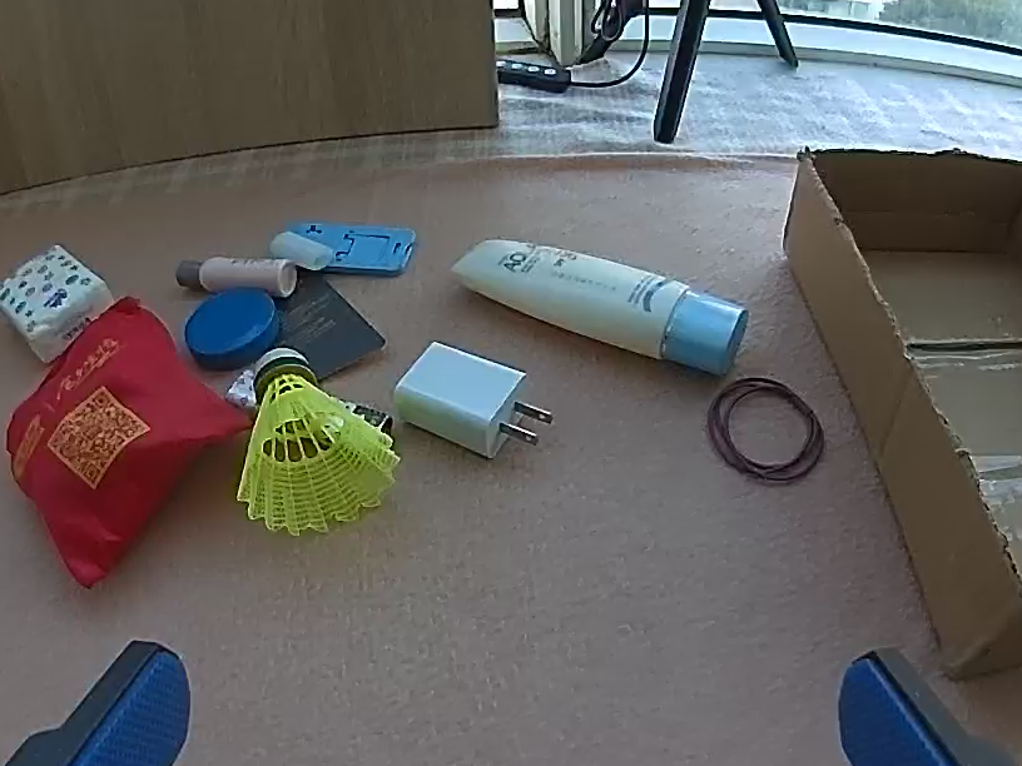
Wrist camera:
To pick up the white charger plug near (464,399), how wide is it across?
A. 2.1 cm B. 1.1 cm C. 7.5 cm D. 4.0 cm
D. 4.0 cm
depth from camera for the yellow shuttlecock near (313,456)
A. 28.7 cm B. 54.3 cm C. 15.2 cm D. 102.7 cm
A. 28.7 cm
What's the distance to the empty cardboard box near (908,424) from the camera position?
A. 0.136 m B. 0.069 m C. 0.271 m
C. 0.271 m
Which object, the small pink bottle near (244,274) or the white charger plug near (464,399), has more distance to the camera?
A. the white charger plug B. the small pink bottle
B. the small pink bottle
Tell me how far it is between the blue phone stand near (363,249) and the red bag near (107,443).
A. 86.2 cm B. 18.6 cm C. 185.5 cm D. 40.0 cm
B. 18.6 cm
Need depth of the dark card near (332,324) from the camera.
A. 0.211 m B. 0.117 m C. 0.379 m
C. 0.379 m
